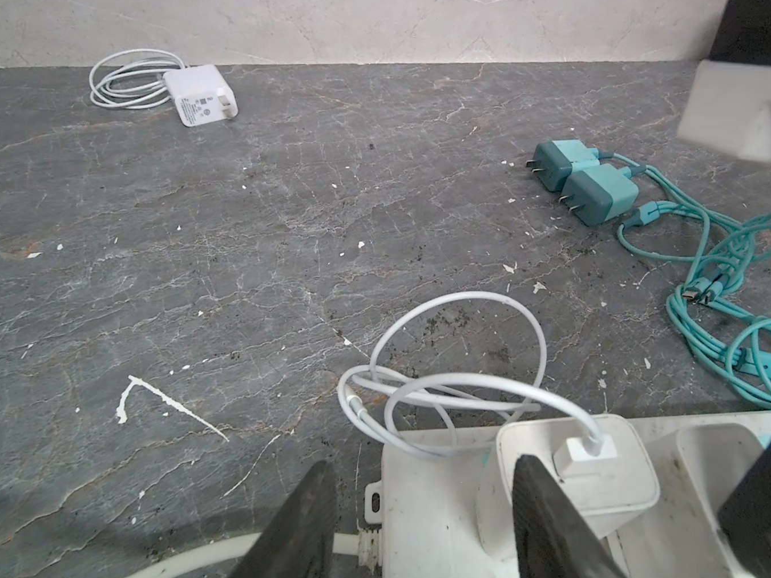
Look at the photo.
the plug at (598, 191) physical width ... 2.1 inches.
